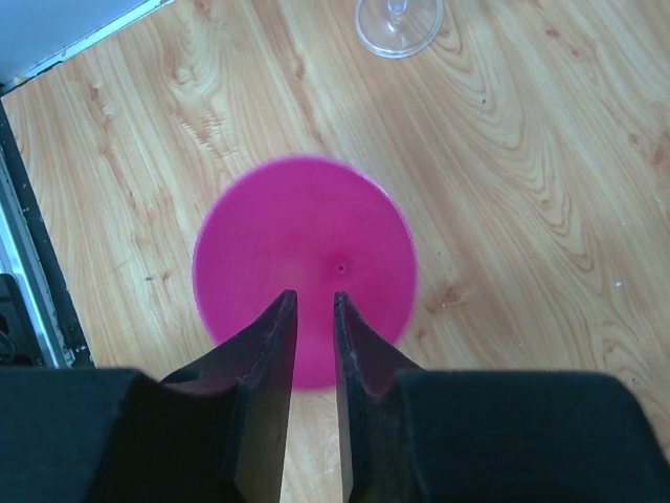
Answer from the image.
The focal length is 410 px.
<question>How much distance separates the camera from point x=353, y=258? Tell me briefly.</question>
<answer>The estimated depth of point x=353, y=258 from the camera is 17.2 centimetres.</answer>
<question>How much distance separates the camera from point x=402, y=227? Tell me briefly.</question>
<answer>The estimated depth of point x=402, y=227 from the camera is 15.9 centimetres.</answer>
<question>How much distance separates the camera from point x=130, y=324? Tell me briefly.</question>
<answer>The estimated depth of point x=130, y=324 from the camera is 33.5 centimetres.</answer>
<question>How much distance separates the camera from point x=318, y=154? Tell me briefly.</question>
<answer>The estimated depth of point x=318, y=154 from the camera is 32.0 centimetres.</answer>
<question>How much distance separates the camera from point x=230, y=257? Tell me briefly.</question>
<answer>The estimated depth of point x=230, y=257 from the camera is 16.0 centimetres.</answer>
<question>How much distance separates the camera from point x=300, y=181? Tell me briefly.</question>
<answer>The estimated depth of point x=300, y=181 from the camera is 15.5 centimetres.</answer>
